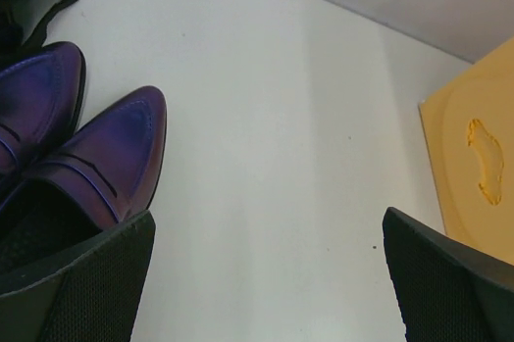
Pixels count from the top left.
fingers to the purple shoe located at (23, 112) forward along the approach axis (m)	0.176
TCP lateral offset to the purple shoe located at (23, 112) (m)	left 0.219
